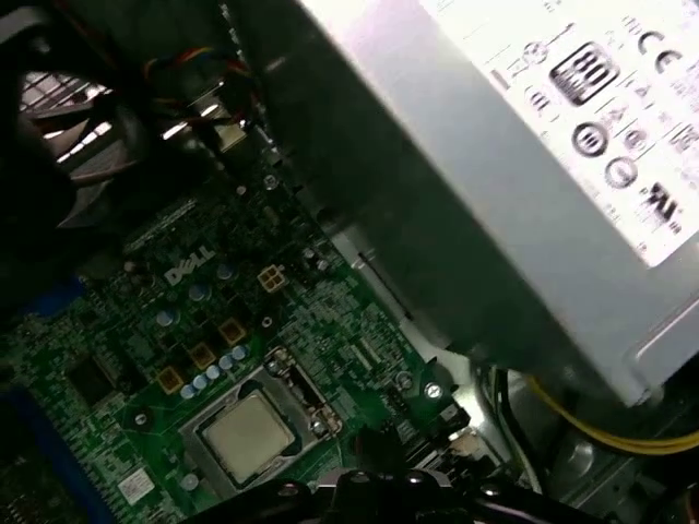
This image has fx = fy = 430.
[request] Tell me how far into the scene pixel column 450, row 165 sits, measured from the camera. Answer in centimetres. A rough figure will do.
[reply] 8 cm
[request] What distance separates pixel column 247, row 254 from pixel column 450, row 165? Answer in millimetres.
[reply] 156 mm
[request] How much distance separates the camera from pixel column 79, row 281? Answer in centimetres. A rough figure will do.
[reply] 21 cm
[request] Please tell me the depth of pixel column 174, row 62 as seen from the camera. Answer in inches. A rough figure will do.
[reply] 6 in
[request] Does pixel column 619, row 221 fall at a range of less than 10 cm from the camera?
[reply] yes
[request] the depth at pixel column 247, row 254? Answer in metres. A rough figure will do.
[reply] 0.22 m
